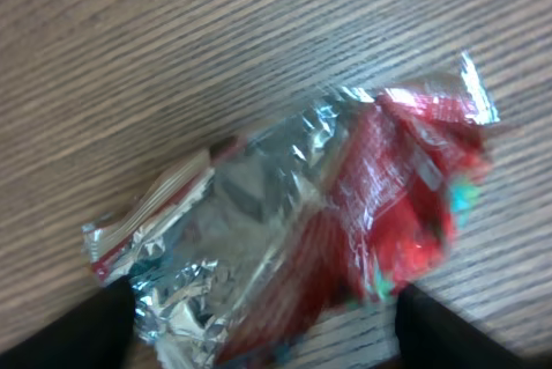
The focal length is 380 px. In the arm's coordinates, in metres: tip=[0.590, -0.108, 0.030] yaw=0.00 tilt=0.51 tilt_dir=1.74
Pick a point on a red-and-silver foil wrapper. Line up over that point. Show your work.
Red-and-silver foil wrapper: pixel (307, 212)
Going straight down, the gripper lands at: (268, 278)
Offset right in the picture ≈ 0.012 m
Offset up in the picture ≈ 0.020 m
Picture right, in the arm's axes = (cos(yaw), sin(yaw)) = (cos(0.00), sin(0.00)) = (1.000, 0.000)
Picture up, in the arm's axes = (-sin(yaw), cos(yaw)) = (0.000, 1.000)
Move = offset right · picture right + offset up · picture up = 0.012 · (1.000, 0.000) + 0.020 · (0.000, 1.000) = (0.012, 0.020) m
Target = tip + move = (0.590, -0.108) + (0.012, 0.020) = (0.602, -0.088) m
Distance to move = √(0.012² + 0.020²) = 0.023 m
Lined up before the move (within 0.02 m)? 0.023 ≥ 0.02, so no
